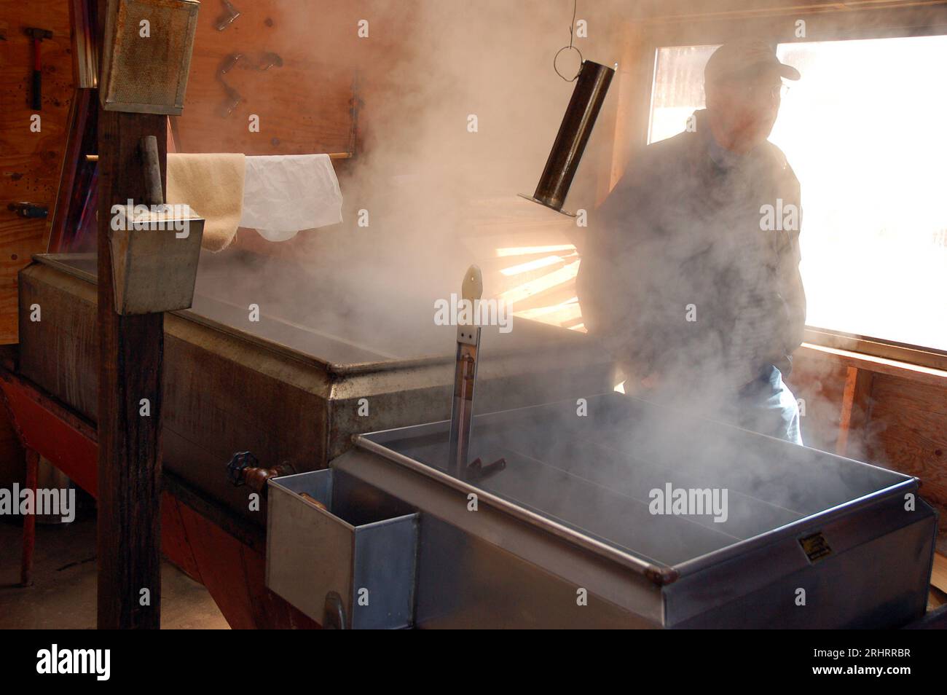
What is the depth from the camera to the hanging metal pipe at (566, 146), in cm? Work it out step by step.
Edge pixels: (601, 64), (545, 207)
True span across the view: about 27.4 cm
Span in the image = sqrt((601 - 545)^2 + (207 - 64)^2) = 154 px
Focal length: about 810 px
Distance = focal length * true span / span in the image = 810 * 27.4 / 154 = 144.1 cm
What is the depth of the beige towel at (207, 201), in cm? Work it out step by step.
Edge pixels: (210, 153), (210, 251)
True span across the view: about 29.3 cm
Span in the image = 251 - 153 = 98 px
Distance = focal length * true span / span in the image = 810 * 29.3 / 98 = 242.2 cm
